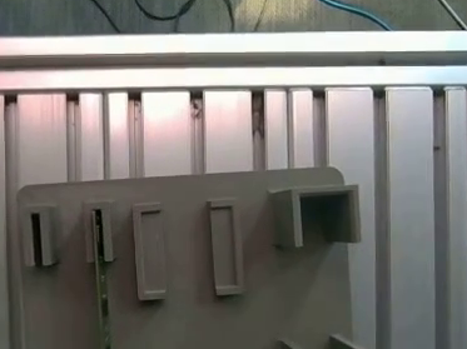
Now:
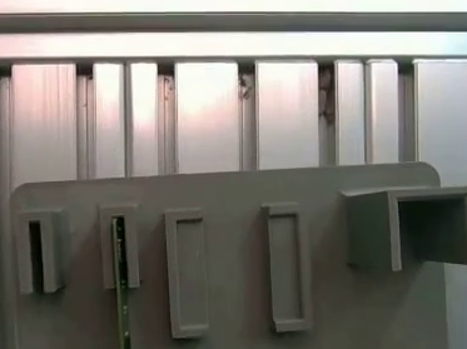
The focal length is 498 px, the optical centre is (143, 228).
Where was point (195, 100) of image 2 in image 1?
[158, 120]
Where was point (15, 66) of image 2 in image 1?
[20, 95]
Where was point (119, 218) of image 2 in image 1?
[97, 210]
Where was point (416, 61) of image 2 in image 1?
[327, 89]
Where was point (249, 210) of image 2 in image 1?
[197, 204]
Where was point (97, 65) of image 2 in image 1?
[82, 94]
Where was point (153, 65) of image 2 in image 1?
[124, 94]
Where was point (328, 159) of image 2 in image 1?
[260, 164]
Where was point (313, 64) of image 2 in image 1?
[248, 92]
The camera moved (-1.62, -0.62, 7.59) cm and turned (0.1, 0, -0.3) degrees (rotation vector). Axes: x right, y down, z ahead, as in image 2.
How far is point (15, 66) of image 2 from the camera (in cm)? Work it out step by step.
Match in image 1: (20, 95)
Lens distortion: small
Without the rotation = (20, 95) rotated by (-0.1, 0, 0.3) degrees = (21, 95)
Parallax in y = 95 - 66 = 29 px
Pixels from centre = 95 - 228 = -133 px
Depth = (focal length * move down - pixels from centre * move ahead) / parallax = (498 * (-0.62) - (-133) * 7.59) / 29 = (-308.76 - (-1009.47)) / 29 = 700.71 / 29 = 24.2 cm
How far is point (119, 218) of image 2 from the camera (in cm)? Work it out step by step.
Match in image 1: (97, 210)
Lens distortion: small
Without the rotation = (97, 210) rotated by (-0.1, 0, 0.3) degrees = (97, 211)
Parallax in x = 97 - 119 = -22 px
Pixels from centre = 97 - 143 = -46 px
Depth = (focal length * move right - pixels from centre * move ahead) / parallax = (498 * (-1.62) - (-46) * 7.59) / (-22) = (-806.76 - (-349.14)) / (-22) = -457.62 / (-22) = 20.8 cm
